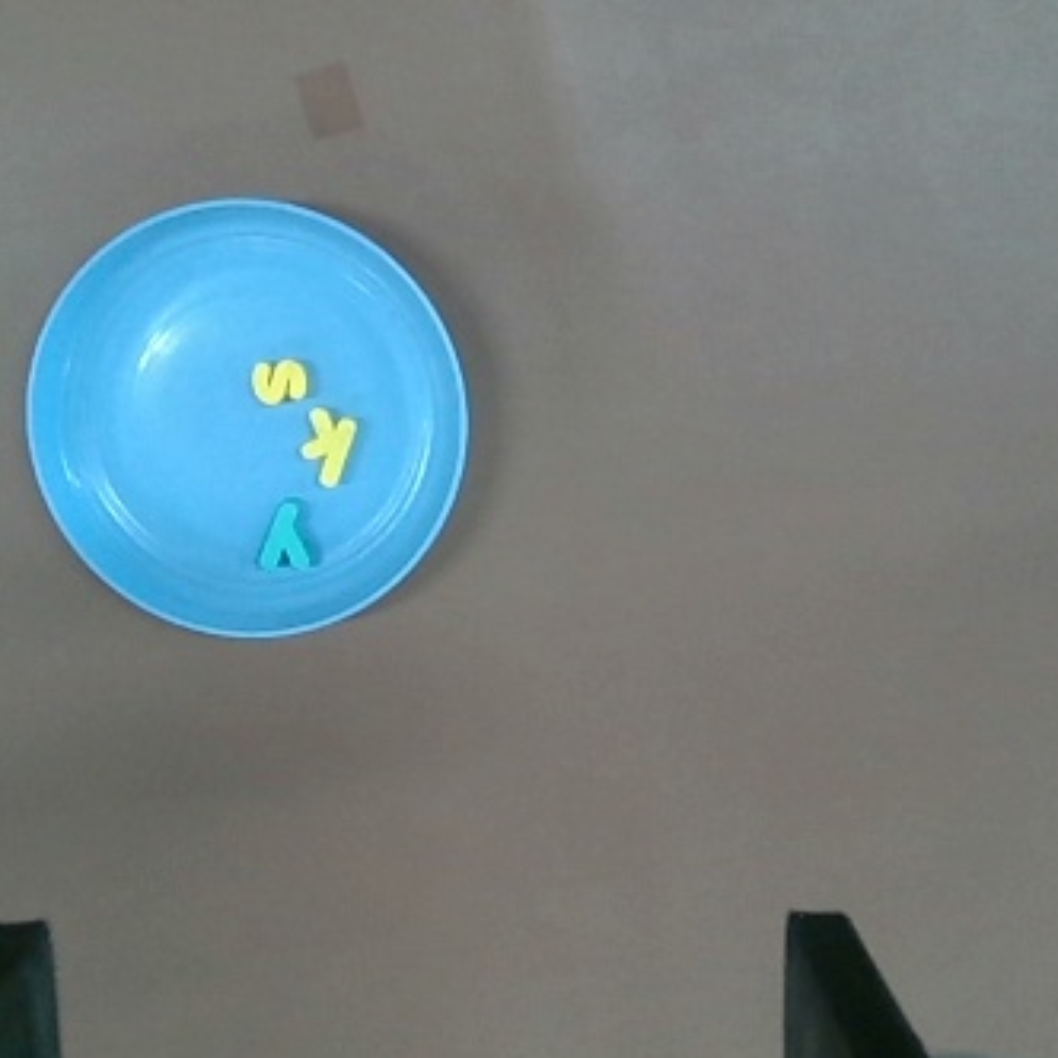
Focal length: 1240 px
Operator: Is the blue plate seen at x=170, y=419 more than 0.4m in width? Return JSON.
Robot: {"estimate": false}
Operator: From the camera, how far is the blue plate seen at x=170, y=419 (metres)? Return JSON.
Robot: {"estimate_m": 0.572}
